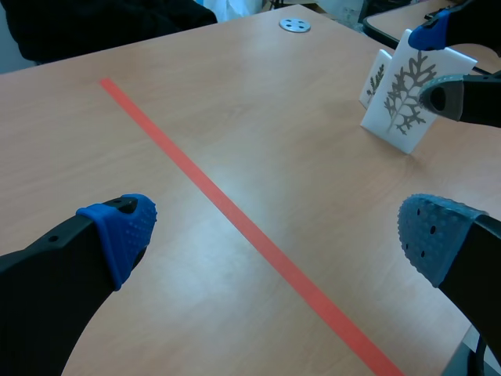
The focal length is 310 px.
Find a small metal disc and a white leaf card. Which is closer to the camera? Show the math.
Small metal disc: pixel (294, 26), depth ≈ 67.4 cm
White leaf card: pixel (403, 97), depth ≈ 40.4 cm
Compare the depths: 40.4 < 67.4
Closer to the camera: white leaf card
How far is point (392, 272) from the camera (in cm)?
32.2
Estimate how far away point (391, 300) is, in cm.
30.3
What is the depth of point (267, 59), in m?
0.551
